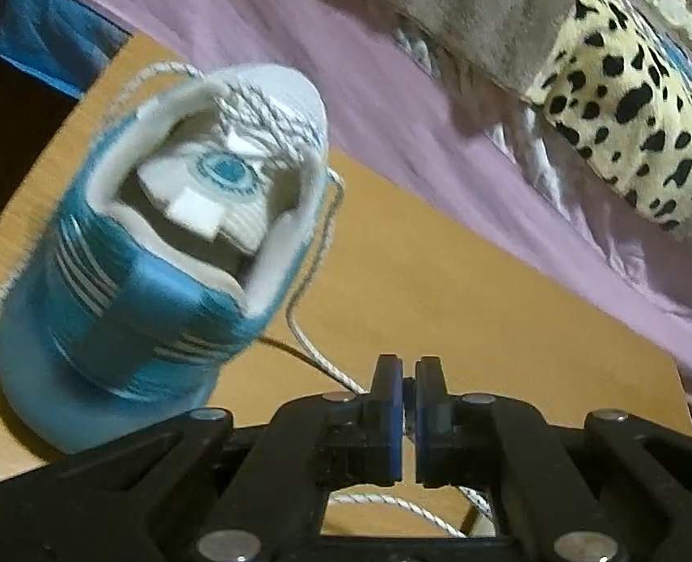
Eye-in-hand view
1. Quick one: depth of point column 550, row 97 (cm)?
Somewhere near 50.3 cm.
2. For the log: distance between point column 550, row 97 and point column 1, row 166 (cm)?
approx 53.3 cm
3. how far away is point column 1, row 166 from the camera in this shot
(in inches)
Close to 20.6 in.
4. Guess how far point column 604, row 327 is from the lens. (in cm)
About 56.1 cm.
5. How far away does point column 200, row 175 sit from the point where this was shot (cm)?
Looks like 24.1 cm.
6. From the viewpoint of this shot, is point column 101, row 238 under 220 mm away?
Yes.
